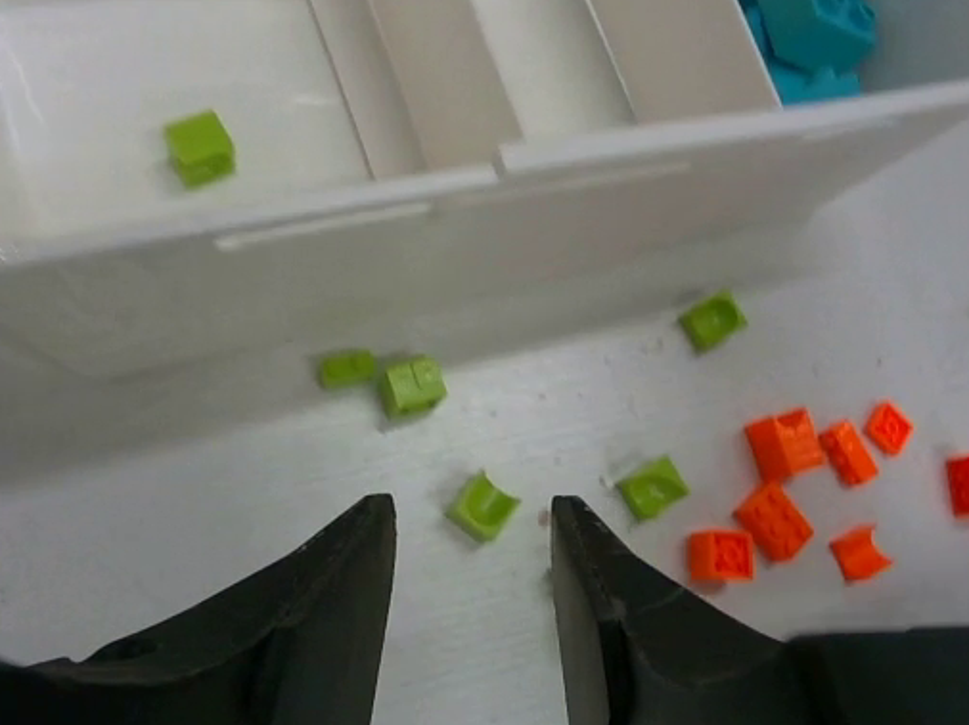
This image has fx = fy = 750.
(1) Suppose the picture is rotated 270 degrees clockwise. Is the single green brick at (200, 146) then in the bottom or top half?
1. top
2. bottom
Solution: 2.
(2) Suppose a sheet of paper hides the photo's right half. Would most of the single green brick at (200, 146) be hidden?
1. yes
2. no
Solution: 2.
